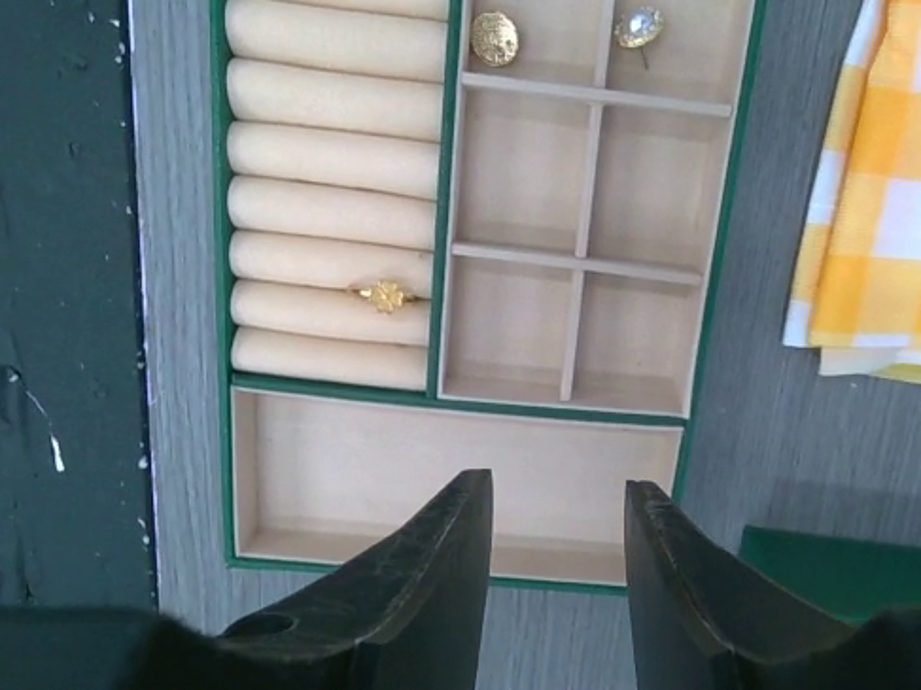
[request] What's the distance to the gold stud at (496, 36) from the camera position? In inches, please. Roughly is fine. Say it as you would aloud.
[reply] Eight inches.
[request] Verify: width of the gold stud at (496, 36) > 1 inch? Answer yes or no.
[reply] No.
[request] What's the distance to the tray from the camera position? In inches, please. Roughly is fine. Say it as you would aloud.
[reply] Nine inches.
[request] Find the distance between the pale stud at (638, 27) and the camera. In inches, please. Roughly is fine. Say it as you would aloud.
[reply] Nine inches.
